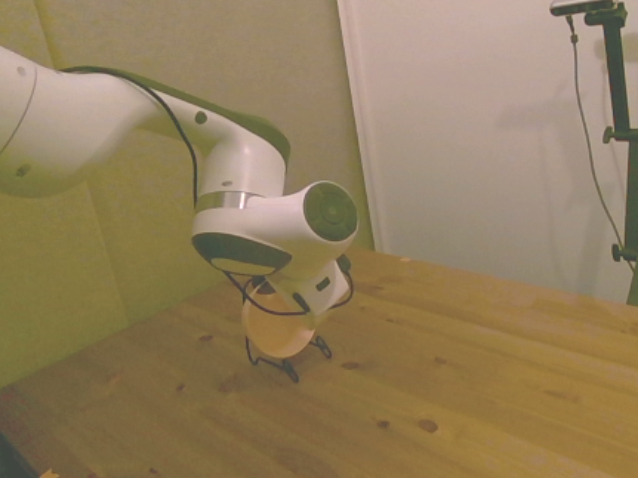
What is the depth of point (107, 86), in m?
0.517
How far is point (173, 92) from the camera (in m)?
0.591
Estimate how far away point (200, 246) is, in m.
0.620
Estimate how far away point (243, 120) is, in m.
0.659
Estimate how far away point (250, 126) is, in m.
0.662
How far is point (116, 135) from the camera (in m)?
0.511
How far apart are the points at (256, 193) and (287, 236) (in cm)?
6.0
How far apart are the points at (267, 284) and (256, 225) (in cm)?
26.8
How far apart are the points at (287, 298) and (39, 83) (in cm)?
44.8
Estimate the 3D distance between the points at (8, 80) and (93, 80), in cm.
8.5
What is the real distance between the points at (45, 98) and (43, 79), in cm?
1.9
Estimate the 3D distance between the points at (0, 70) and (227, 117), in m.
0.241
